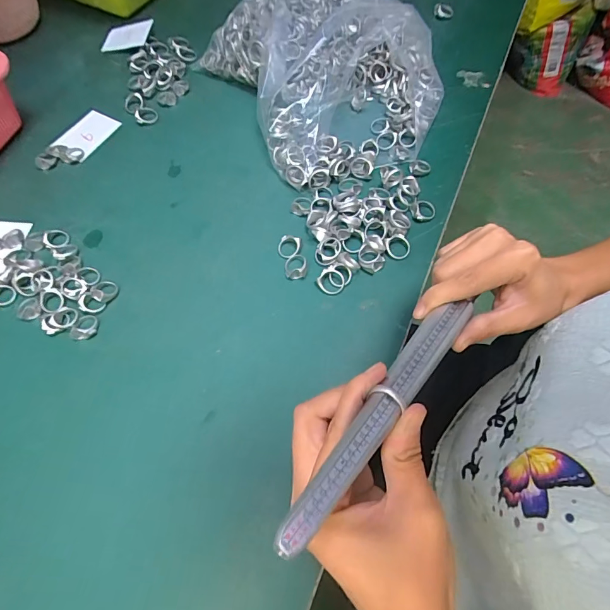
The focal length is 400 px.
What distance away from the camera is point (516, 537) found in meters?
0.205

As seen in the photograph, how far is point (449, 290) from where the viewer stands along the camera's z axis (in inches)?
9.60

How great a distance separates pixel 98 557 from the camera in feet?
1.041

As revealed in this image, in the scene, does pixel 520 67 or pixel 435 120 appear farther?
pixel 520 67

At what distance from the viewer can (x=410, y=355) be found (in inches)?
8.36

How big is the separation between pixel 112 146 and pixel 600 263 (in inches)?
21.93

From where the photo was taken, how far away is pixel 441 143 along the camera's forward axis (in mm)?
472

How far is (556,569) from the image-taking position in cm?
18.0

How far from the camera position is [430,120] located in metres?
0.483

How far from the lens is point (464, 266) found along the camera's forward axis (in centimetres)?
25.6

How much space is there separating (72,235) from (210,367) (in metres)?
0.229

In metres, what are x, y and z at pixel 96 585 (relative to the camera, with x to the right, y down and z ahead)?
(-0.152, 0.206, 0.309)

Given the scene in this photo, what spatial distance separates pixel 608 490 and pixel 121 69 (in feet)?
2.343

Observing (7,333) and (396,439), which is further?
(7,333)

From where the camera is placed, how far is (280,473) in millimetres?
332

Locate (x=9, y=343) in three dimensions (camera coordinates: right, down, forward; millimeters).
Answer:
(-281, 36, 400)

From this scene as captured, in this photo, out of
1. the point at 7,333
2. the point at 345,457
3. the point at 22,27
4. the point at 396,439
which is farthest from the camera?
the point at 22,27

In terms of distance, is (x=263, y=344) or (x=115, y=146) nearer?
(x=263, y=344)

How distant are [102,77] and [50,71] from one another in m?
0.081

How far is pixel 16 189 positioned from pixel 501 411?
574mm

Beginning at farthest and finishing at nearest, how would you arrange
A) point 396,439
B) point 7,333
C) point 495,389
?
point 7,333 > point 495,389 > point 396,439

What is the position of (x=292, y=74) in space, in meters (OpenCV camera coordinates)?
(-0.015, -0.295, 0.506)

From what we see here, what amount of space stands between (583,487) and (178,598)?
285 millimetres
